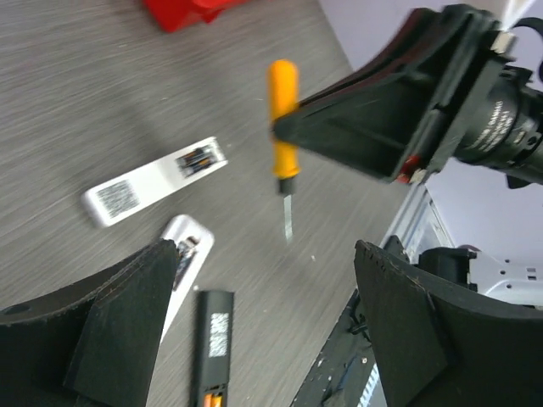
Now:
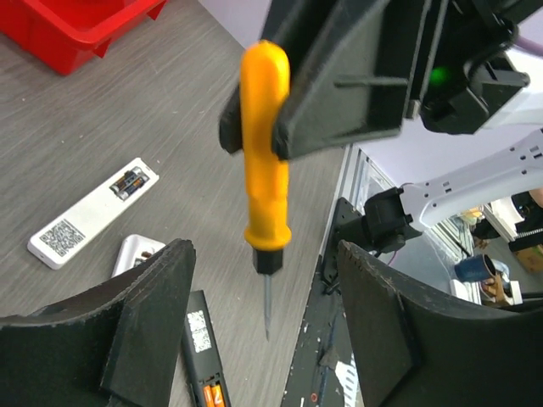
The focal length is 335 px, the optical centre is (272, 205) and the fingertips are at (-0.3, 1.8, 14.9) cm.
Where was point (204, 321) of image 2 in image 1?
[226, 326]
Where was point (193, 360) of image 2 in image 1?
[203, 364]
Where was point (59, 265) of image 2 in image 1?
[106, 225]
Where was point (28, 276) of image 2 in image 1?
[74, 227]
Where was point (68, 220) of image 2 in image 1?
[129, 181]
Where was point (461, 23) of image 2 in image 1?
out of view
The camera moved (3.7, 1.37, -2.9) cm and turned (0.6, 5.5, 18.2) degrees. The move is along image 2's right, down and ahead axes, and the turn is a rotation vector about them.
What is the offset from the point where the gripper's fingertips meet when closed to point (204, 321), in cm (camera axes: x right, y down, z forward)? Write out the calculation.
In image 1: (226, 326)
Lens distortion: small
With the camera's turn undone = (226, 326) rotated by (-0.6, -5.5, -18.2) degrees = (235, 345)
Parallax in x = 235 - 204 = 31 px
Pixels from centre = 235 - 272 = -37 px
Depth = (focal length · move right - pixels from centre · move ahead) / parallax = (335 · 3.7 - (-37) · (-2.9)) / 31 = (1239.5 - 107.3) / 31 = 1132.2 / 31 = 36.5 cm
Right of the camera ≈ -7.4 cm
Down from the camera ≈ 12.8 cm
Offset = (right, down, depth) - fingertips = (-7.4, 12.8, 36.5) - (-0.3, 1.8, 14.9) = (-7.1, 11.0, 21.6) cm
If I closed now, would that point be between the fingertips? no
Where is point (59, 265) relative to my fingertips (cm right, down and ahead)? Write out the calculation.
In image 1: (106, 225)
Lens distortion: small
With the camera's turn undone = (106, 225) rotated by (-0.6, -5.5, -18.2) degrees = (80, 289)
Parallax in y = 289 - 265 = 24 px
Pixels from centre = 289 - 205 = 84 px
Depth = (focal length · move down - pixels from centre · move ahead) / parallax = (335 · 1.37 - 84 · (-2.9)) / 24 = (458.95 - (-243.6)) / 24 = 702.55 / 24 = 29.3 cm
Right of the camera ≈ -18.9 cm
Down from the camera ≈ 5.4 cm
Offset = (right, down, depth) - fingertips = (-18.9, 5.4, 29.3) - (-0.3, 1.8, 14.9) = (-18.6, 3.6, 14.4) cm
If I closed now, would that point be between the fingertips? no
